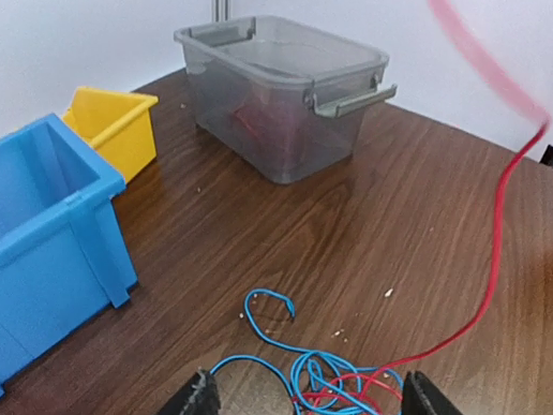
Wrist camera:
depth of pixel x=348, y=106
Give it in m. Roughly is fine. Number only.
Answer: 0.30
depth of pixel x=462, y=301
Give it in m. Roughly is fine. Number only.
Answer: 0.28
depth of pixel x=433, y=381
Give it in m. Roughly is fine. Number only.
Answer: 0.23
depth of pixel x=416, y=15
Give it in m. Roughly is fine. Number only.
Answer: 0.50
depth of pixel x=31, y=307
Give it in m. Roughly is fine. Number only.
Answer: 0.21
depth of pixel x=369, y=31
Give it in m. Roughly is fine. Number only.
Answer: 0.57
